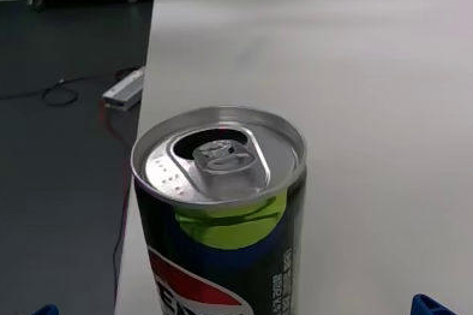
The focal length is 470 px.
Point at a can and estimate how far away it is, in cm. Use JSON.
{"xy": [217, 260], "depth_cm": 13.1}
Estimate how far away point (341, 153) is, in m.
0.316
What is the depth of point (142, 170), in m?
0.137
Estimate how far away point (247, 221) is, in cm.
12.5
